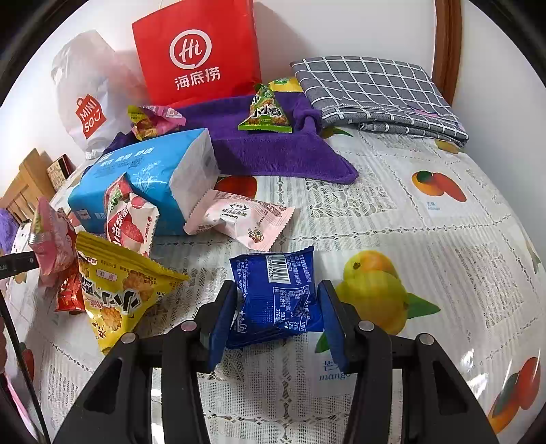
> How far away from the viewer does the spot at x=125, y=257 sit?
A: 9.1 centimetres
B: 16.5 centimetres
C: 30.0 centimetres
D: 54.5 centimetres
A
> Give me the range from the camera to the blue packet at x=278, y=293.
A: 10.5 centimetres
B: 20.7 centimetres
A
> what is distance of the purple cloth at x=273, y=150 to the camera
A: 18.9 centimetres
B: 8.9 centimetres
A
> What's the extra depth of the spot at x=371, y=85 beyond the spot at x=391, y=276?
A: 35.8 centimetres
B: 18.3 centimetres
B
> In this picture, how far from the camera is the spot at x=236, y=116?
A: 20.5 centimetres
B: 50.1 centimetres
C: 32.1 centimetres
C
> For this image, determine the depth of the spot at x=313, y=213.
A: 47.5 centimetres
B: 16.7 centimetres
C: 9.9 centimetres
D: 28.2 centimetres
B
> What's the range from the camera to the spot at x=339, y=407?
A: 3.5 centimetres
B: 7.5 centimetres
B
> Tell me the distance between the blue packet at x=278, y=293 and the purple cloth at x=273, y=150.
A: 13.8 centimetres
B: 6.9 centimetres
A
